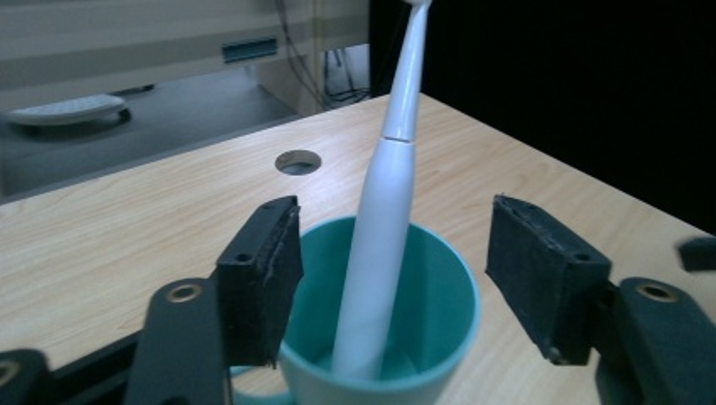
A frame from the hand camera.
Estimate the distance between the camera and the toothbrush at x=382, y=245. 15.1 centimeters.
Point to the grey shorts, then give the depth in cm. Not in this picture.
